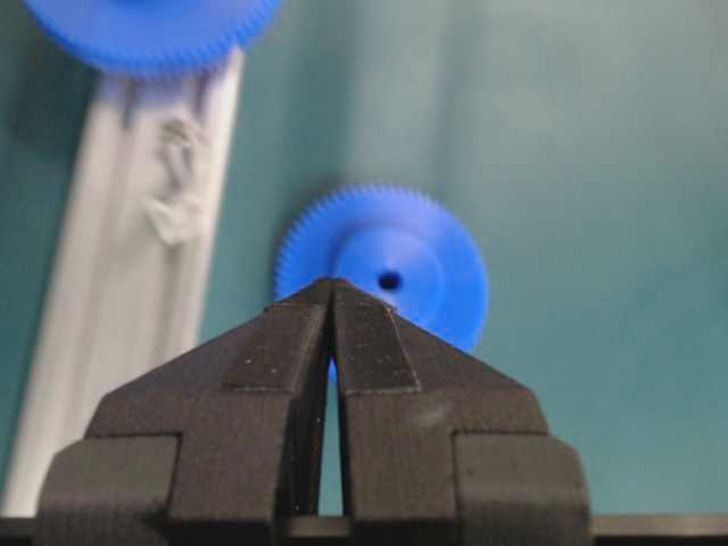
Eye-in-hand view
Guess how far the ribbed aluminium rail @ (x=102, y=340) is from the lens. Give it in millimeters. Digits only. 335
Tell me if the small gear @ (x=428, y=256) is nearer to the camera than 560 mm. Yes
How far from the camera would you say the spot at (x=261, y=192) is? Give it in millimeters. Digits only. 363
Camera distance of the spot at (x=669, y=173)? Give it in millimeters. Digits only. 373
how far away is the spot at (x=653, y=61) from the camera in this shot
Give it in millimeters. Digits only. 378
What's the distance to the spot at (x=670, y=191) from the camera position? Give it in millimeters. Digits only. 372
Distance of the spot at (x=697, y=419) from the lens? Give it in millimeters. Digits only. 363
